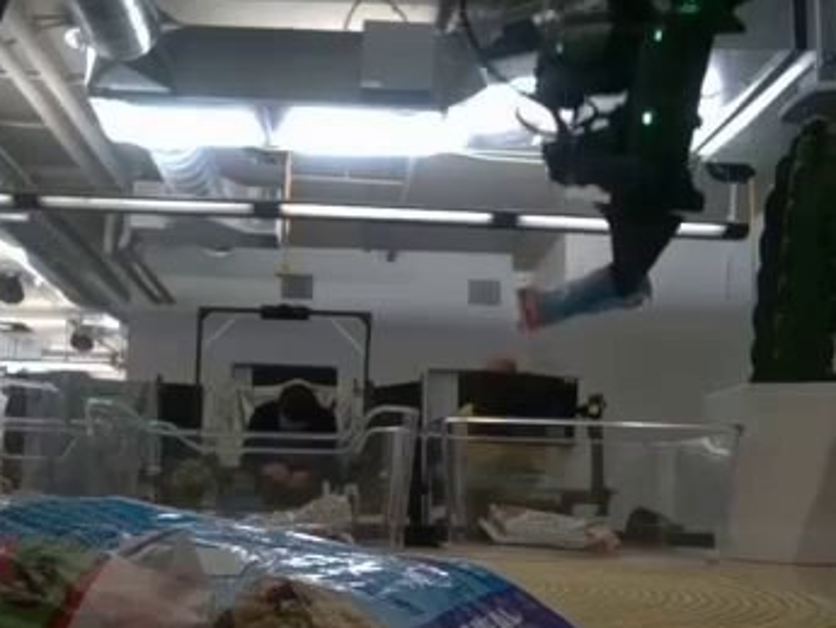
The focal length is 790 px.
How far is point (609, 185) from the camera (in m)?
0.561
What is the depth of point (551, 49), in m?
0.652
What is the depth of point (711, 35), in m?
0.591
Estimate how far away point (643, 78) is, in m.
0.602
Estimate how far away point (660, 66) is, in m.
0.592
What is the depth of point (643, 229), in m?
0.622
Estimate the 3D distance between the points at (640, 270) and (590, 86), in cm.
15.6
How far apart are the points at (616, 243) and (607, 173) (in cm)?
8.8
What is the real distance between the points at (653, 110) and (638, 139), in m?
0.022
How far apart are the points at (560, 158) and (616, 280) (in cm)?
10.8
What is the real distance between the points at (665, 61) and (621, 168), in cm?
10.7
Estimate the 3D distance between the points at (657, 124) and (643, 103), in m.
0.021
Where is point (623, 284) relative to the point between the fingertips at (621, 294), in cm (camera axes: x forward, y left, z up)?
-1.0, 0.2, 0.6
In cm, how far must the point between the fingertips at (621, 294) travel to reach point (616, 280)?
1.5
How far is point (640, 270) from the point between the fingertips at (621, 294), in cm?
2.7
